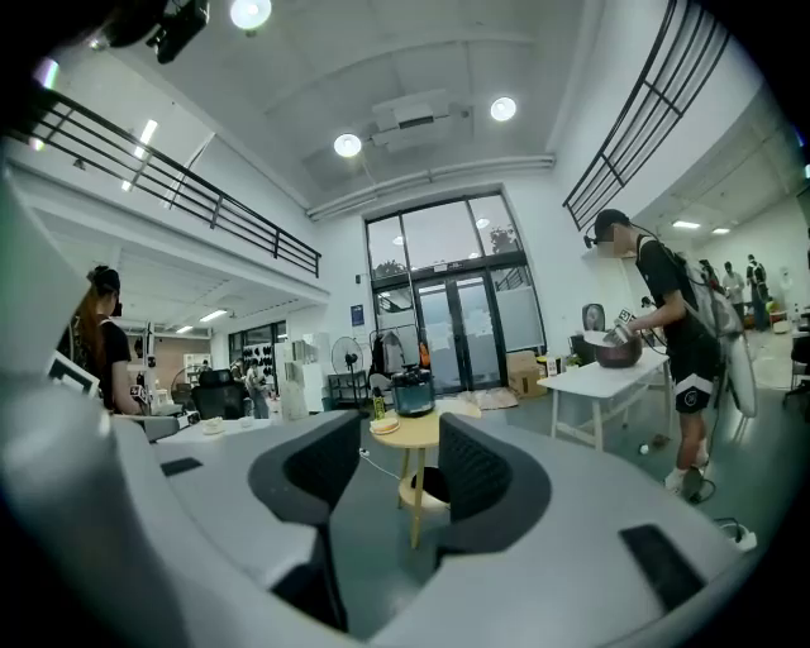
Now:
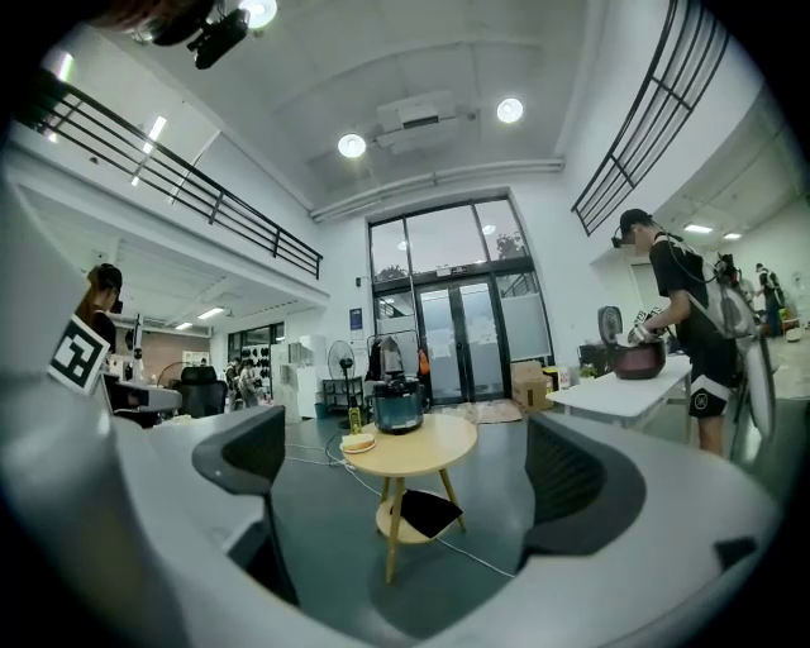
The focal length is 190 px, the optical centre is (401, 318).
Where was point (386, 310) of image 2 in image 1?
[382, 304]
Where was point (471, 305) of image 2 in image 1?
[467, 299]
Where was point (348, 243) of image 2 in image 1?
[346, 241]
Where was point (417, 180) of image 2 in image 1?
[412, 177]
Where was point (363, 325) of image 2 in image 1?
[365, 321]
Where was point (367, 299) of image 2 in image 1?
[367, 295]
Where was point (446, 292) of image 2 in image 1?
[443, 287]
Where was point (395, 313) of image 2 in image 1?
[392, 307]
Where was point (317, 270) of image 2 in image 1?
[316, 268]
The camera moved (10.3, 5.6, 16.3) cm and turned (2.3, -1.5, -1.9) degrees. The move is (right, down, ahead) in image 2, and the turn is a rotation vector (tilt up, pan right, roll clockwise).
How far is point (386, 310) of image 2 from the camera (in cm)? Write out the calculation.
Match in image 1: (382, 304)
Lens distortion: small
With the camera's turn undone = (382, 304) rotated by (-2.3, 1.5, 1.9) degrees = (387, 311)
Parallax in x = 387 − 386 = 1 px, too small to triangulate
Depth by eye ≈ 420.5 cm
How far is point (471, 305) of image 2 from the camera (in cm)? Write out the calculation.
Match in image 1: (467, 299)
Lens distortion: small
With the camera's turn undone = (467, 299) rotated by (-2.3, 1.5, 1.9) degrees = (473, 309)
Parallax in y = 309 − 305 = 4 px, too small to triangulate
Depth by eye ≈ 372.3 cm
